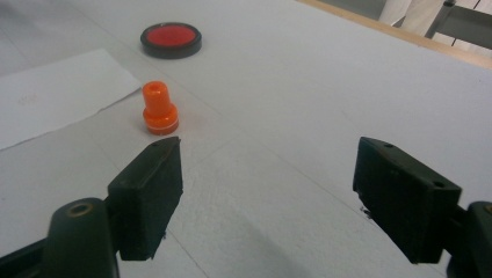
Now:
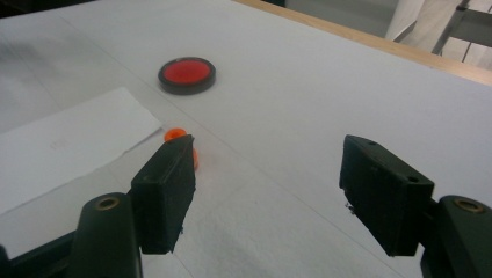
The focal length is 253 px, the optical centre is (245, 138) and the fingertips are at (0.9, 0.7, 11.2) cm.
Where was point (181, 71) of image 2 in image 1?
[165, 35]
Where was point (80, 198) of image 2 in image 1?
[50, 153]
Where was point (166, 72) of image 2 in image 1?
[149, 35]
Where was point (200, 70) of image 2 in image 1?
[185, 35]
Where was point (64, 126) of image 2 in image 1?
[35, 83]
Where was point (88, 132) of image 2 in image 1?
[62, 90]
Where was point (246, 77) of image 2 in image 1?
[233, 44]
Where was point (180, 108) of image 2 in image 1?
[162, 71]
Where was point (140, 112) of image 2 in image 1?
[120, 74]
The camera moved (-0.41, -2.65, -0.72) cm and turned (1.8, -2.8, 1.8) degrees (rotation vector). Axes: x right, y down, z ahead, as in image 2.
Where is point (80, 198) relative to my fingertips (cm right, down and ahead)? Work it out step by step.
In image 1: (50, 153)
Lens distortion: small
Without the rotation = (50, 153) rotated by (-1.8, 2.8, -1.8) degrees = (69, 166)
Disparity in y = 166 − 198 = -32 px
Pixels from centre = 166 − 138 = 28 px
Depth = (focal length × move down − pixels from centre × move ahead) ÷ disparity = (253 × (-2.65) − 28 × (-0.72)) ÷ (-32) = (-670.45 − (-20.16)) ÷ (-32) = -650.29 ÷ (-32) = 20.3 cm
Right of the camera ≈ -13.4 cm
Down from the camera ≈ 4.9 cm
From the fingertips = (right, down, depth) − fingertips = (-13.4, 4.9, 20.3) − (0.9, 0.7, 11.2) = (-14.3, 4.2, 9.1) cm
Between the fingers? no
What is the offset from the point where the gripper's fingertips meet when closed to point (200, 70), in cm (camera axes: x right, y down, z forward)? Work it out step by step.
In image 1: (185, 35)
Lens distortion: small
Without the rotation = (185, 35) rotated by (-1.8, 2.8, -1.8) degrees = (196, 47)
Disparity in y = 47 − 70 = -23 px
Pixels from centre = 47 − 138 = -91 px
Depth = (focal length × move down − pixels from centre × move ahead) ÷ disparity = (253 × (-2.65) − (-91) × (-0.72)) ÷ (-23) = (-670.45 − 65.52) ÷ (-23) = -735.97 ÷ (-23) = 32.0 cm
Right of the camera = (x − centre x) × depth ÷ focal length = (200 − 245) × 32.0 ÷ 253 = -5.7 cm
Down from the camera = (y − centre y) × depth ÷ focal length = (70 − 138) × 32.0 ÷ 253 = -8.6 cm
From the fingertips = (right, down, depth) − fingertips = (-5.7, -8.6, 32.0) − (0.9, 0.7, 11.2) = (-6.6, -9.3, 20.8) cm
Between the fingers? no
